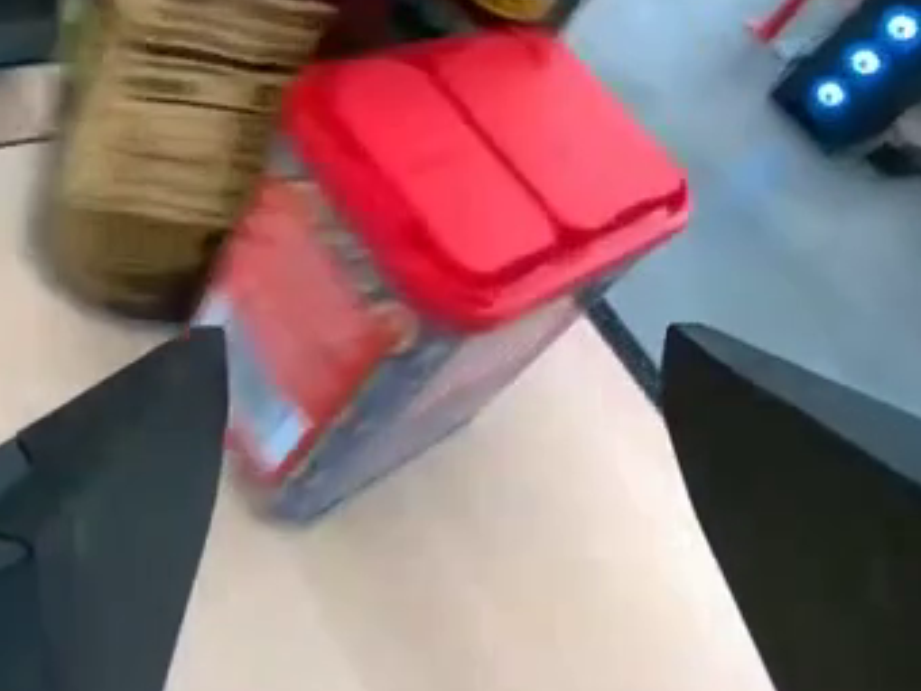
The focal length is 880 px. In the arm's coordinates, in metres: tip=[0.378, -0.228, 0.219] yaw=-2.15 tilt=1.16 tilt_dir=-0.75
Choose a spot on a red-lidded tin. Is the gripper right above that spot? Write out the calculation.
Red-lidded tin: pixel (432, 264)
Spot straight below the gripper: (264, 590)
Error right in the picture ≈ -0.003 m
Error up in the picture ≈ 0.015 m
Picture right, in the arm's axes = (cos(yaw), sin(yaw)) = (cos(-2.15), sin(-2.15)) = (-0.547, -0.837)
Picture up, in the arm's axes = (-sin(yaw), cos(yaw)) = (0.837, -0.547)
Move = error right × picture right + error up × picture up = -0.003 × (-0.547, -0.837) + 0.015 × (0.837, -0.547) = (0.014, -0.006) m
Target = tip + move = (0.378, -0.228) + (0.014, -0.006) = (0.392, -0.234) m
Distance to move = √(0.014² + (-0.006)²) = 0.015 m
Lined up (within 0.02 m)? 0.015 < 0.02, so yes
